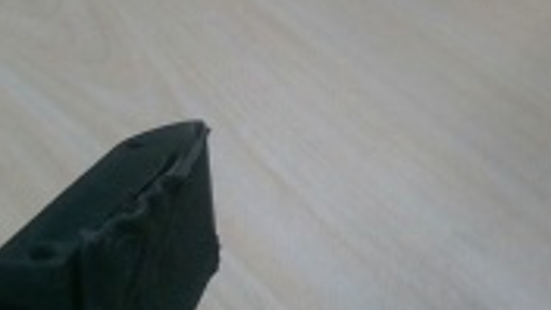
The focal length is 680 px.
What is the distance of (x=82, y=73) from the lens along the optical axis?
0.21m

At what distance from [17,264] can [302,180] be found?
0.372 feet

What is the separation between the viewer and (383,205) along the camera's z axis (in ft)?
0.55

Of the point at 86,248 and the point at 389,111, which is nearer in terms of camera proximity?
the point at 86,248

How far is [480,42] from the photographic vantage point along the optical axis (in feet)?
0.63

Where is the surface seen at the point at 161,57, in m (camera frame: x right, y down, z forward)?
(-0.033, -0.029, 0.212)

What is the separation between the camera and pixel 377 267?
0.519 ft

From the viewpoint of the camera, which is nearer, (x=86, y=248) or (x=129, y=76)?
(x=86, y=248)

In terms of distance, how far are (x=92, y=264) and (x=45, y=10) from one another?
182 mm

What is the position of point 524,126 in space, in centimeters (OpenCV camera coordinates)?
(6.6, -0.7, 17.2)

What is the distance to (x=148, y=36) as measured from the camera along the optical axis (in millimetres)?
218

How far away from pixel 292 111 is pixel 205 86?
28 mm

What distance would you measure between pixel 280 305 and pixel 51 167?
0.08 m

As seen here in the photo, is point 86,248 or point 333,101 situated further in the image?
point 333,101

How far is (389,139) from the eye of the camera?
0.18 metres

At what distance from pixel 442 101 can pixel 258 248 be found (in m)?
0.06

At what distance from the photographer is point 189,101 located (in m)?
0.20

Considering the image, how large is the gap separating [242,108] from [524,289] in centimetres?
9.1

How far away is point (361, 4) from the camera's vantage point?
0.21m

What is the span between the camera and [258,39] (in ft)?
0.69

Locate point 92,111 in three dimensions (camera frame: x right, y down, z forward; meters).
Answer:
(-0.050, -0.013, 0.204)
